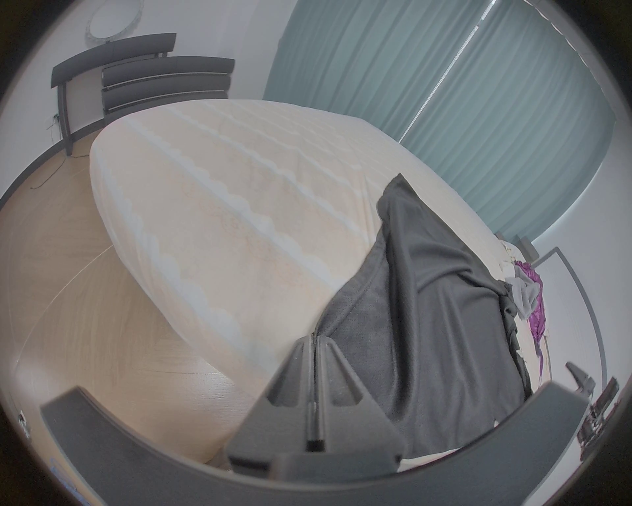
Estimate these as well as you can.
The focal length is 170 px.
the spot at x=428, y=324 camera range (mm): 140
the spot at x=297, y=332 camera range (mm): 104
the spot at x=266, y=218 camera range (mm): 143
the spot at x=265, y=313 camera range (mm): 104
